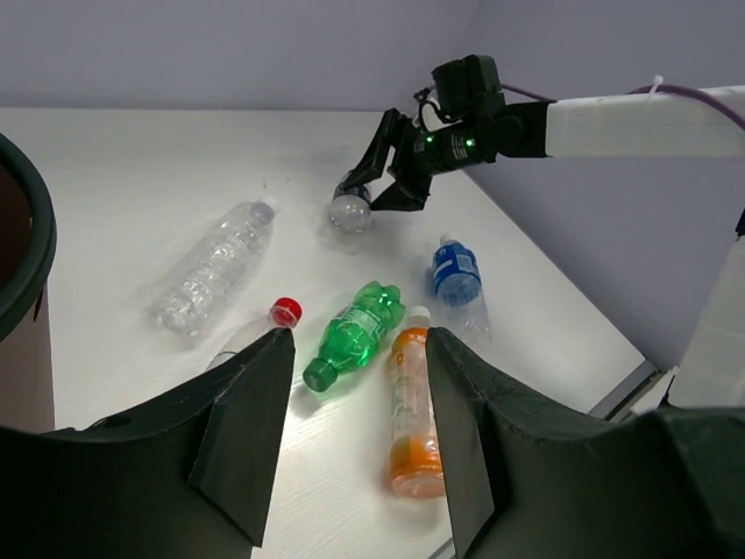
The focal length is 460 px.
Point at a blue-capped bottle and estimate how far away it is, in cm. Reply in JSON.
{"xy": [456, 276], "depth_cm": 60.9}
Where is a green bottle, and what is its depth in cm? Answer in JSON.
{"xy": [355, 332], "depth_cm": 47.3}
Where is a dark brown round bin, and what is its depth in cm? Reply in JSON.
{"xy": [32, 270], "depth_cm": 18.4}
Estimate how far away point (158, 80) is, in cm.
66.9
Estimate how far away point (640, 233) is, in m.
0.764
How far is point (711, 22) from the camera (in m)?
0.635
